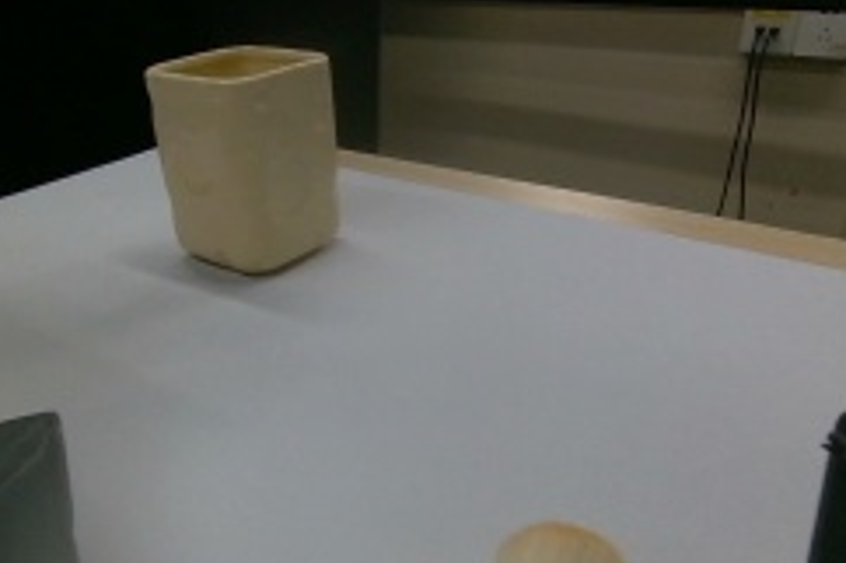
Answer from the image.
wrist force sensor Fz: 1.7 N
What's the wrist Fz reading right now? 1.7 N
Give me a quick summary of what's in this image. A cream, squarish ceramic container stands on a pale tabletop, with a rounded wooden object at the bottom edge, dark gripper parts at the sides and a wall outlet with black cables behind.
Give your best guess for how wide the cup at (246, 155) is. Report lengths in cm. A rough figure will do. 10 cm
